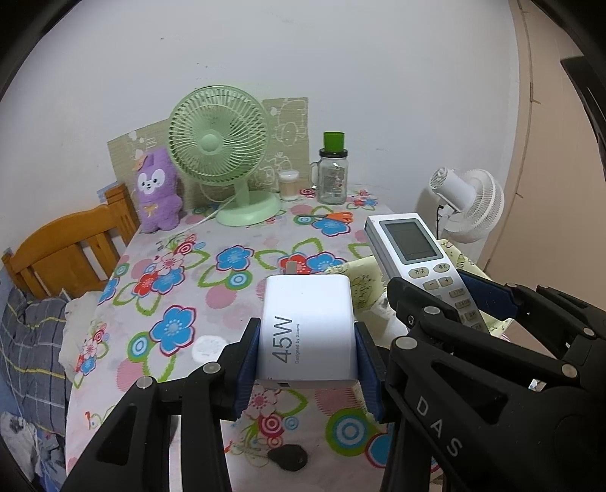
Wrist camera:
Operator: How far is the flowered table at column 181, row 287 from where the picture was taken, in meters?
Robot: 0.371 m
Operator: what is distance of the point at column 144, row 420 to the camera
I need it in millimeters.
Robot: 44 mm
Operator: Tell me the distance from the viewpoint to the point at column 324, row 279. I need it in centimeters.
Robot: 11.8 cm
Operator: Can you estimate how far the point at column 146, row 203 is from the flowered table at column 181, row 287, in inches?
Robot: 11.5 in
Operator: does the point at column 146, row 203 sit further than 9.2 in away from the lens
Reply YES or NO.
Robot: YES
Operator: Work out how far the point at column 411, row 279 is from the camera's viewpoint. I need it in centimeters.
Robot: 12.2 cm
